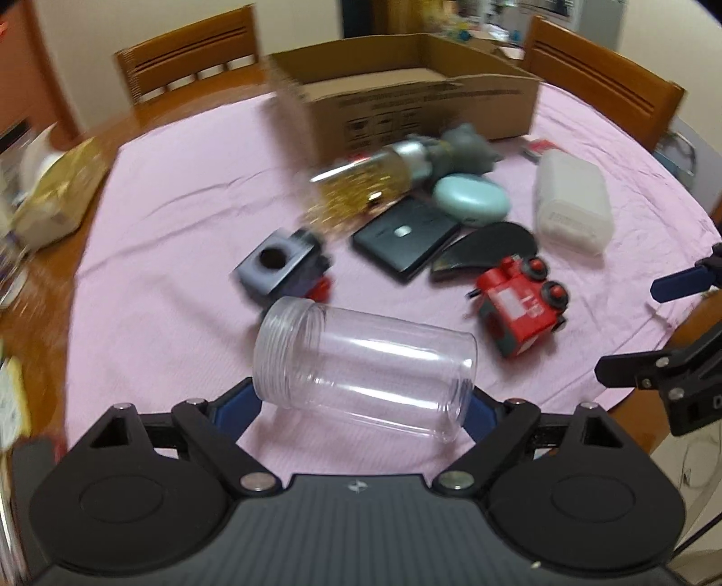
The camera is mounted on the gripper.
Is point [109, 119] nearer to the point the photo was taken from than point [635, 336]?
nope
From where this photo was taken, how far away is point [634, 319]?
Roughly 18.2cm.
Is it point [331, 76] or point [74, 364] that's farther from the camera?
Point [331, 76] is deeper.
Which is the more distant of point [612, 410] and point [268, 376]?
It's point [612, 410].
